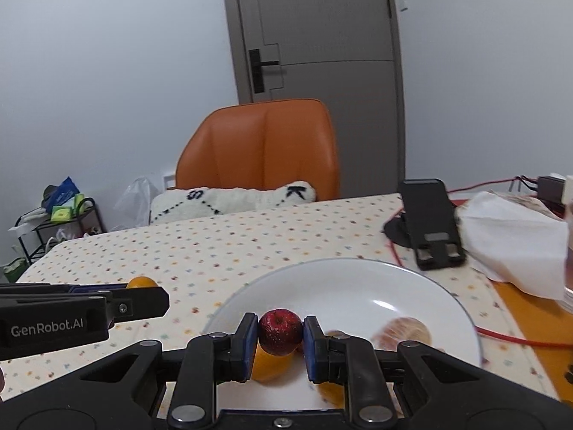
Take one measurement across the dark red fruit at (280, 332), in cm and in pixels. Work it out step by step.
Real size ≈ 2.0 cm
Endpoints: (280, 309), (280, 356)
Size in the image = 356 − 309 = 47 px
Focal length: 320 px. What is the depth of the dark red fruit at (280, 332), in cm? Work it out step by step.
Distance = focal length × real size ÷ size in the image = 320 × 2.0 ÷ 47 = 13.6 cm
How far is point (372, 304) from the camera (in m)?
0.278
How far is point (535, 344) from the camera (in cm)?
20.6
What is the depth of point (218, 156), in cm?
85.5
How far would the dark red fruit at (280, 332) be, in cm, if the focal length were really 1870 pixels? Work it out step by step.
Distance = focal length × real size ÷ size in the image = 1870 × 2.0 ÷ 47 = 79.6 cm
